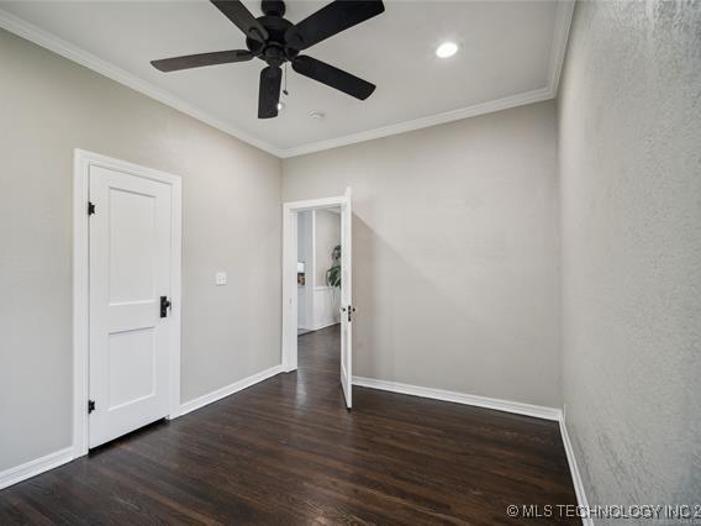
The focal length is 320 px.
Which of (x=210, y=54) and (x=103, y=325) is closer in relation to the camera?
(x=210, y=54)

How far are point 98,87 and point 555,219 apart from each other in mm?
3910

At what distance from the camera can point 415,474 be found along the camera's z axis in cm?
209

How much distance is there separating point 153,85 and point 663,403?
3.62 m

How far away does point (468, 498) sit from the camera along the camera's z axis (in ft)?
6.19

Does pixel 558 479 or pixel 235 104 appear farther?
pixel 235 104

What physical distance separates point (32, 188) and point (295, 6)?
2051 millimetres

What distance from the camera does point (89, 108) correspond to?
230 cm

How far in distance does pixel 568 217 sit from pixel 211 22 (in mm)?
2743

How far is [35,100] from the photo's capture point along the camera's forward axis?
6.67 feet

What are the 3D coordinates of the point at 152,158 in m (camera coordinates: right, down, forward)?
(-1.75, -0.92, 2.72)

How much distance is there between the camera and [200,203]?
3166mm

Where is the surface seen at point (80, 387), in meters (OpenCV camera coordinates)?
(-1.94, 0.89, 2.20)

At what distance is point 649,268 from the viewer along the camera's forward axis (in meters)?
0.91

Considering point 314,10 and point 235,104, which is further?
point 235,104

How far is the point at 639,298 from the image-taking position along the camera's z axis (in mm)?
983

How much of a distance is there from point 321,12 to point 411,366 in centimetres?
312

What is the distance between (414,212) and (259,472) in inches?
107

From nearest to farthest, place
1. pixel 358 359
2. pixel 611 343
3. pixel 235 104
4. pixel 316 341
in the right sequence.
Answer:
1. pixel 611 343
2. pixel 235 104
3. pixel 358 359
4. pixel 316 341

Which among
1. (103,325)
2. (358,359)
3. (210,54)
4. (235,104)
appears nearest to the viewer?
(210,54)

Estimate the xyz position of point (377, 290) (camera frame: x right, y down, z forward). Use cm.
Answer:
(29, 32, 365)

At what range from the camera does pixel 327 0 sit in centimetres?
184

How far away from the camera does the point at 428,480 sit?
6.66ft
